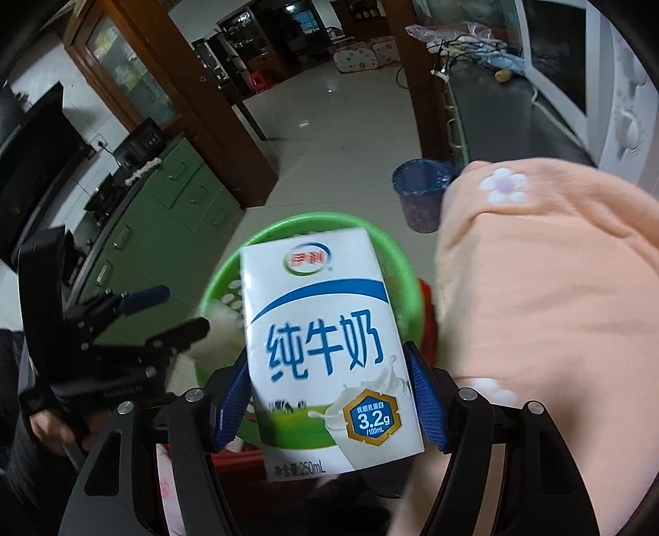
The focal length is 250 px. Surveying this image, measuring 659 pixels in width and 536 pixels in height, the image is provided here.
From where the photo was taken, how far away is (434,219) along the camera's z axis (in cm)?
99.1

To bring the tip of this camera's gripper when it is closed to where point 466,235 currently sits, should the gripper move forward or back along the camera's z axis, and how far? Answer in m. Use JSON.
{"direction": "forward", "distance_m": 0.069}

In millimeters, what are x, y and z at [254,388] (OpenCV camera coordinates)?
(-29, 42, 90)

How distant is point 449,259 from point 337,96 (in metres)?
2.914

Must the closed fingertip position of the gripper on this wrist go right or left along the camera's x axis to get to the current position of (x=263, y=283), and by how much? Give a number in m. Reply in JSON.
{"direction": "left", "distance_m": 0.029}

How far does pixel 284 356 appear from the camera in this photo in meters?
0.094

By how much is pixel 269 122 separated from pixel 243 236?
1885mm

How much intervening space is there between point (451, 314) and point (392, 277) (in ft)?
0.223

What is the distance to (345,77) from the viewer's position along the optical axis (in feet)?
8.889

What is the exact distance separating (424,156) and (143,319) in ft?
5.252

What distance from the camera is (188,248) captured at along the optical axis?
127.3cm

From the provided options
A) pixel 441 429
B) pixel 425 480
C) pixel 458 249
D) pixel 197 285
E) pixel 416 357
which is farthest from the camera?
pixel 197 285

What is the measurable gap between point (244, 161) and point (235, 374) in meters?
1.604

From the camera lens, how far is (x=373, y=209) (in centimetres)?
124.6

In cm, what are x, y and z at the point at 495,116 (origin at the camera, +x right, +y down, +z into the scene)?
(24.1, -23.7, 24.9)

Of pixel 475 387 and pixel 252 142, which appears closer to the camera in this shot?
pixel 475 387

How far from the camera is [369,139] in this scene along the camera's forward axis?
160.4cm

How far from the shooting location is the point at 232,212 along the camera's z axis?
154.3cm

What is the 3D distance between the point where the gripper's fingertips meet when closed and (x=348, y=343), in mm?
36

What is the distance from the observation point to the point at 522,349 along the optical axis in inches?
4.86

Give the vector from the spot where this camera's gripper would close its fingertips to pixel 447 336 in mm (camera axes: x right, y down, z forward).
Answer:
(98, 10, 62)

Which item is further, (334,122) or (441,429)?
(334,122)

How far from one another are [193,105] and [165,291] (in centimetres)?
132.7

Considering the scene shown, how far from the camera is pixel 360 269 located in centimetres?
10.8

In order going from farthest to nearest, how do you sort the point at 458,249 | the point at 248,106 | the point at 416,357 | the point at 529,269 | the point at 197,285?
the point at 248,106, the point at 197,285, the point at 458,249, the point at 529,269, the point at 416,357

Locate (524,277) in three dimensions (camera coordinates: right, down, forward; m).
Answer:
(0.140, -0.002, 0.143)

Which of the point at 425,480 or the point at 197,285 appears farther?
the point at 197,285
